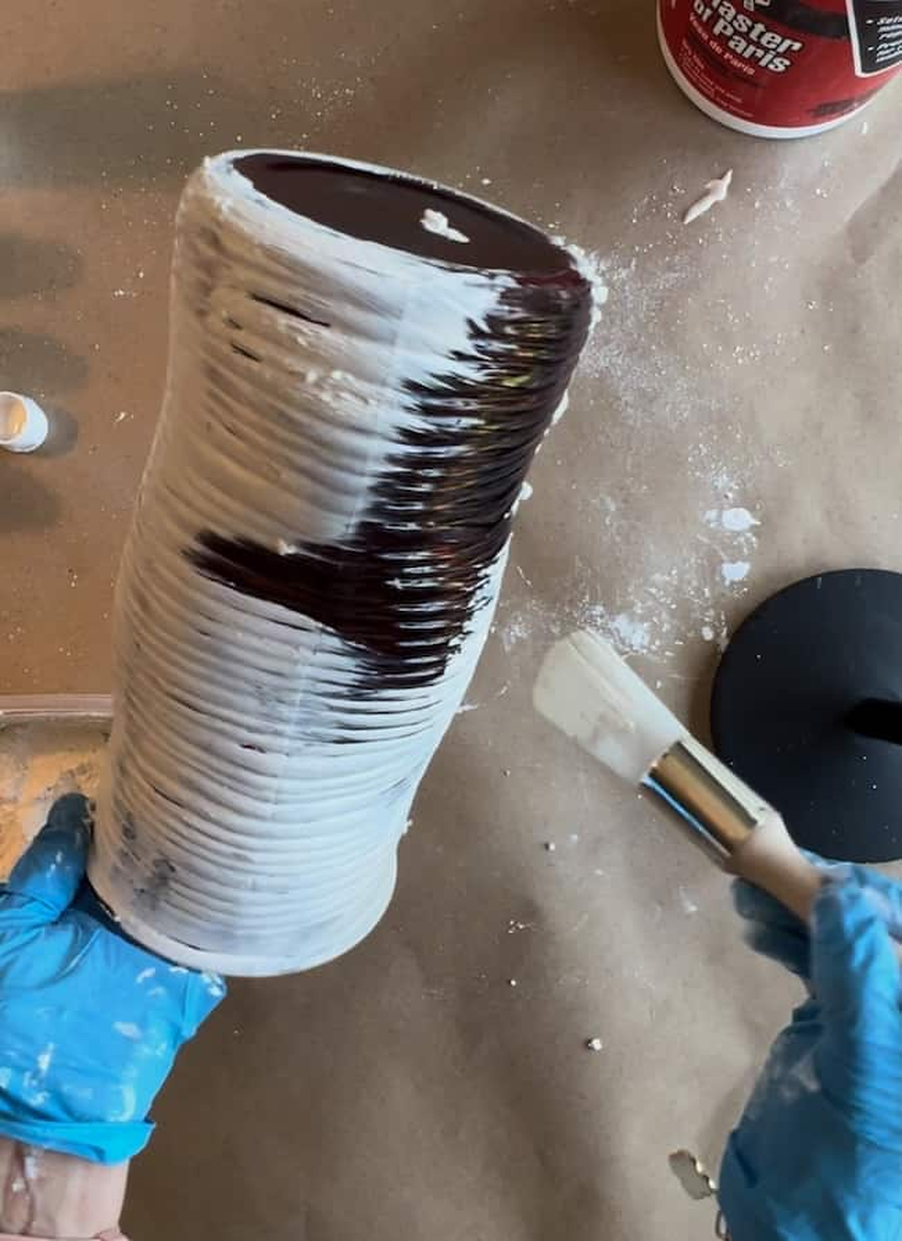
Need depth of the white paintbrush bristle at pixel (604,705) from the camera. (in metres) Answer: 0.597 metres
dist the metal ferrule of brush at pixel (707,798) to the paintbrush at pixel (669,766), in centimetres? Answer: 1.7 centimetres
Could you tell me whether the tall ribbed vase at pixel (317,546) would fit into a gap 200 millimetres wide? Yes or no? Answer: yes
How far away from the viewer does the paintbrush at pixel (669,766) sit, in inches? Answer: 22.8 inches
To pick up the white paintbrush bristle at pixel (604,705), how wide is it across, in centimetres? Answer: 3.3 centimetres
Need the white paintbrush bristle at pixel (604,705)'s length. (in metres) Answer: 0.055 metres
